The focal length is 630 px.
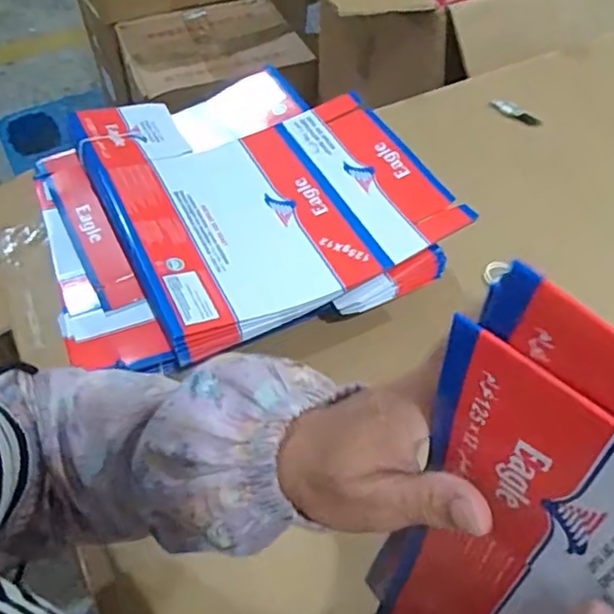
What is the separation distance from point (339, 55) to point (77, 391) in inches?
40.23

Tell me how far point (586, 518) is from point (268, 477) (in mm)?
140

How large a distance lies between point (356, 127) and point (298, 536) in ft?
1.367

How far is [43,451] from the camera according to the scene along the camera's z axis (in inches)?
14.02

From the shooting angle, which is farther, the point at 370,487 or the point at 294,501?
the point at 294,501

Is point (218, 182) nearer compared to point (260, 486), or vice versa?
point (260, 486)

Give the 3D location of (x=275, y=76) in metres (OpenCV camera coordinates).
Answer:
(-0.037, -0.273, 0.751)

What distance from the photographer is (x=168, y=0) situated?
59.27 inches

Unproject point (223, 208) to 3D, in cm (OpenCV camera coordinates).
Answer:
(-8.1, -9.5, 61.4)

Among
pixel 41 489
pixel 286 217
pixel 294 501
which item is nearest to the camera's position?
pixel 294 501

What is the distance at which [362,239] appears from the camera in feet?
1.922

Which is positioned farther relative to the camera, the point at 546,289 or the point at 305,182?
the point at 305,182

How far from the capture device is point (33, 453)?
35.5 cm

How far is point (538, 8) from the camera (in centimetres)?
96.5

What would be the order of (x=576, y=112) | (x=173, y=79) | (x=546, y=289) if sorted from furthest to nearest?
(x=173, y=79) > (x=576, y=112) > (x=546, y=289)

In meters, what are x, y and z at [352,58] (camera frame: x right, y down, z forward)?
(0.087, -0.473, 1.208)

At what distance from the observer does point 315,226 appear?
23.58 inches

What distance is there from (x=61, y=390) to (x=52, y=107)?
5.599ft

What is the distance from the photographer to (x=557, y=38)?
0.988 metres

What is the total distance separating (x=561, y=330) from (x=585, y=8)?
976mm

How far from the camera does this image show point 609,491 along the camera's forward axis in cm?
18.6

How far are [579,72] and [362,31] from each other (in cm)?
44.4

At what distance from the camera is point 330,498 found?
270 millimetres
